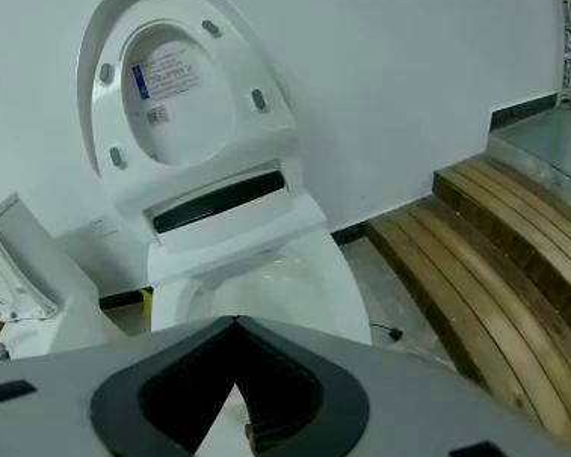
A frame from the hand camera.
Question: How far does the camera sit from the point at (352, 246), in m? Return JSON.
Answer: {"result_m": 0.977}

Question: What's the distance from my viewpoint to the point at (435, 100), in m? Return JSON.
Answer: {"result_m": 0.706}

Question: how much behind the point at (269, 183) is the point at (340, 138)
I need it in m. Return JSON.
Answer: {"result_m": 0.225}

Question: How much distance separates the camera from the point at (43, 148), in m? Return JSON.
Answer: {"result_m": 0.415}

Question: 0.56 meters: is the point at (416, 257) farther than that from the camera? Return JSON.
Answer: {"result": true}

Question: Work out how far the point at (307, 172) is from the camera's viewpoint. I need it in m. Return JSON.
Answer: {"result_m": 0.740}

